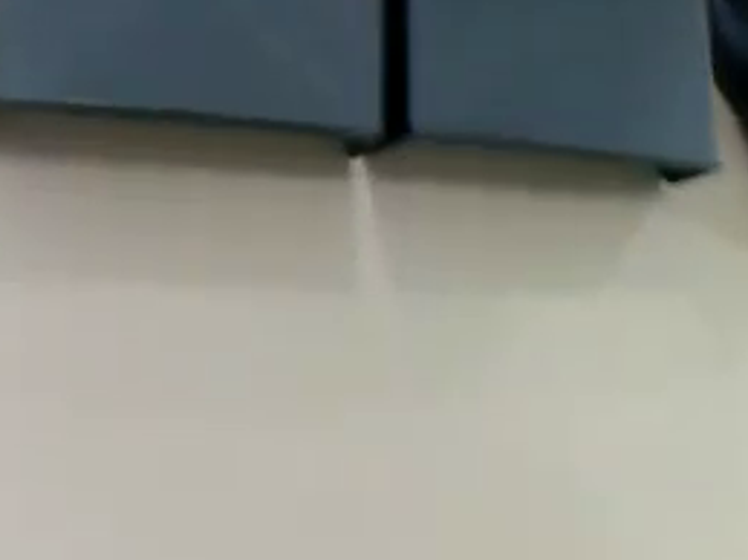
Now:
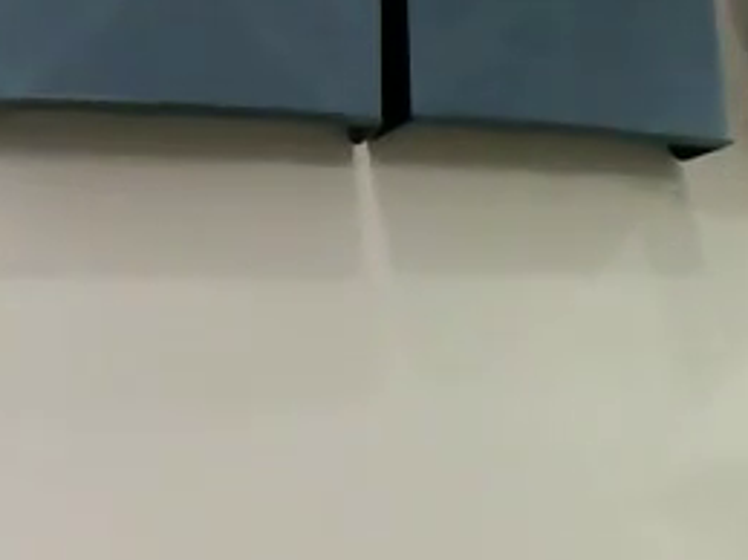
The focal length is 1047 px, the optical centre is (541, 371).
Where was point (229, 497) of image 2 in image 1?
[221, 506]
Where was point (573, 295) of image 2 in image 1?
[563, 316]
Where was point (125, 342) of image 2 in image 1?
[121, 348]
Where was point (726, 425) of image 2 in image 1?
[711, 448]
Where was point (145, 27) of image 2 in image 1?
[152, 35]
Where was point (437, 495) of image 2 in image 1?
[427, 509]
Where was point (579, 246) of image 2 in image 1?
[570, 267]
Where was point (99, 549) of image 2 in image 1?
[91, 554]
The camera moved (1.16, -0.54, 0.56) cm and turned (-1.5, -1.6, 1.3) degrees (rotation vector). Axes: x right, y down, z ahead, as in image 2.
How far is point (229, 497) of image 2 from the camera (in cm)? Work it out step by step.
In image 1: (221, 506)
Lens distortion: too large to triangulate
Estimated depth ≈ 49.9 cm
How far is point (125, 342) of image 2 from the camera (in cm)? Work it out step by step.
In image 1: (121, 348)
Lens distortion: too large to triangulate
Estimated depth ≈ 49.8 cm
